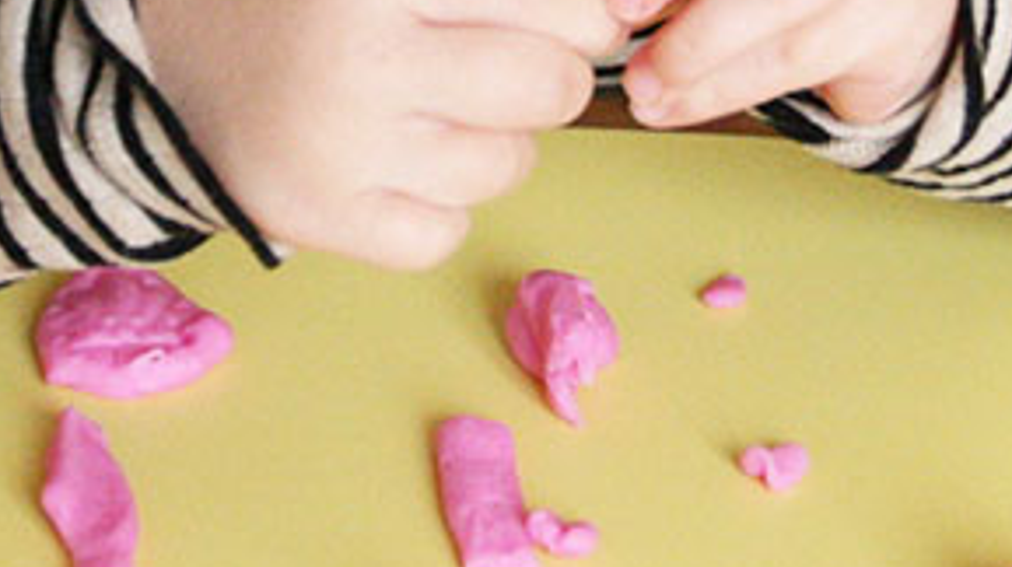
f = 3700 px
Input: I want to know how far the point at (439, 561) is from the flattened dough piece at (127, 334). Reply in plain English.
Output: It's about 0.082 m.
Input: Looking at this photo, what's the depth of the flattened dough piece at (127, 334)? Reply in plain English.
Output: 0.716 m.
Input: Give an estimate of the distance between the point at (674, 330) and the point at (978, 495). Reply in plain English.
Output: About 0.070 m, straight-line.
